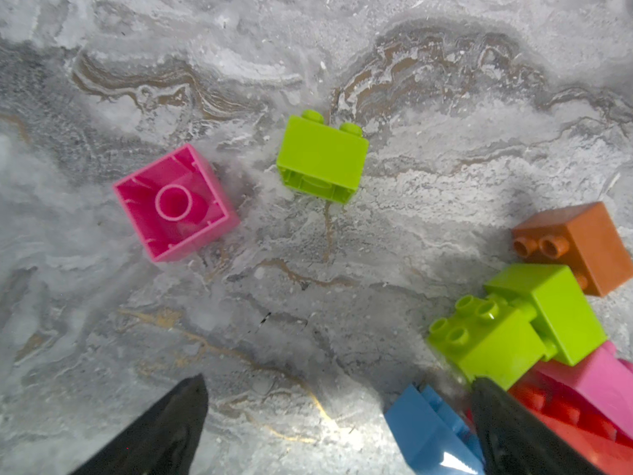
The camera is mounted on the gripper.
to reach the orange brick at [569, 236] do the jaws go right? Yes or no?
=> yes
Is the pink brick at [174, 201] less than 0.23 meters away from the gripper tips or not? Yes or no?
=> yes
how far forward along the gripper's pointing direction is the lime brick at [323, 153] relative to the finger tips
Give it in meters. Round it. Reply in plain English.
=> The forward offset of the lime brick at [323, 153] from the gripper's fingertips along the tool axis is 0.05 meters.
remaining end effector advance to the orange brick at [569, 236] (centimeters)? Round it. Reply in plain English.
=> The approach-axis offset between the TCP and the orange brick at [569, 236] is 4 centimeters.
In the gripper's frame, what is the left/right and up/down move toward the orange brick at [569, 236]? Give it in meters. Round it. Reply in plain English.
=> The alignment correction needed for the orange brick at [569, 236] in the tool frame is 0.09 meters right and 0.04 meters up.
